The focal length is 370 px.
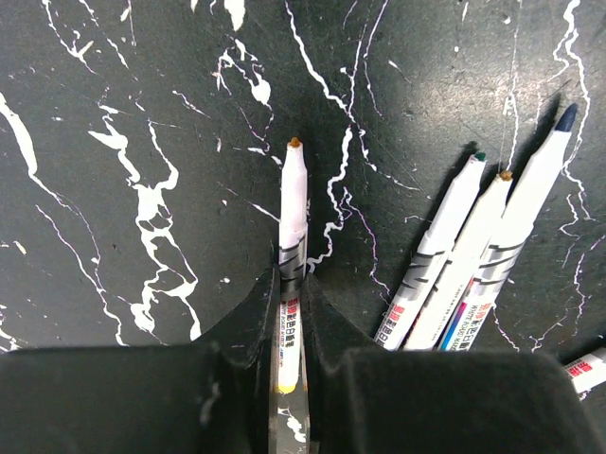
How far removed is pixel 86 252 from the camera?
0.534 feet

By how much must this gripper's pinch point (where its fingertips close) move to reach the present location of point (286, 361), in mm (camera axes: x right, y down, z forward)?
(-2, 37, 7)

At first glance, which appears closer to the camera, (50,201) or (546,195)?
(546,195)

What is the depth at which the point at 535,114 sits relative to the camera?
100 mm

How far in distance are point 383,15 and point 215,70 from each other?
0.160 feet

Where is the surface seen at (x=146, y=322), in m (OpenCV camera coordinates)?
(-0.075, 0.047, 0.186)

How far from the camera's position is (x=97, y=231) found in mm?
154

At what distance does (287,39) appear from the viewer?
10.0 centimetres

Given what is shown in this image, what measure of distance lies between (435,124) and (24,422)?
0.108m

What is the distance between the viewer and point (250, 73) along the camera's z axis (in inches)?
4.20

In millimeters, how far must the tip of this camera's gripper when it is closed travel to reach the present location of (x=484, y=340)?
85

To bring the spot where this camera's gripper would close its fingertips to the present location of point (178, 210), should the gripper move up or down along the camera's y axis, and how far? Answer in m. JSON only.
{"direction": "up", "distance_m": 0.026}

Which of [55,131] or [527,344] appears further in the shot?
[527,344]

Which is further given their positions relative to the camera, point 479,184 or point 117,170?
point 117,170

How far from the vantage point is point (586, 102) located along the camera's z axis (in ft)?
0.316

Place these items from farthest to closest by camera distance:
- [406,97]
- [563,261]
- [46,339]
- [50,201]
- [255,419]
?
[46,339], [50,201], [563,261], [406,97], [255,419]

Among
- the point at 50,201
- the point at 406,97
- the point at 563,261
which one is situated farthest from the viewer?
the point at 50,201

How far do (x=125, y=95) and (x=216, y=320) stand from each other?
0.344 ft

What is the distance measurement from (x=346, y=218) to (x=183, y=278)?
0.078 m

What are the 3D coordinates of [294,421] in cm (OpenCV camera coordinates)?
(-0.1, 11.4, 21.9)

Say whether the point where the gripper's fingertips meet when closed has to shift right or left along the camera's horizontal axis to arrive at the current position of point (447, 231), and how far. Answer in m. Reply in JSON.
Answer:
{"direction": "right", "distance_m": 0.050}

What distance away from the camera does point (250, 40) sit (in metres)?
0.101

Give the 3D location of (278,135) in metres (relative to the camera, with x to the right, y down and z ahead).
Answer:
(-0.005, -0.029, 0.116)

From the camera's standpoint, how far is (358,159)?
0.116 m

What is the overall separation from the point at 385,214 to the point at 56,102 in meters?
0.117

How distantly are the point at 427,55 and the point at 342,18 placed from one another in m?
0.024

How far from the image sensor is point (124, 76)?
113 millimetres
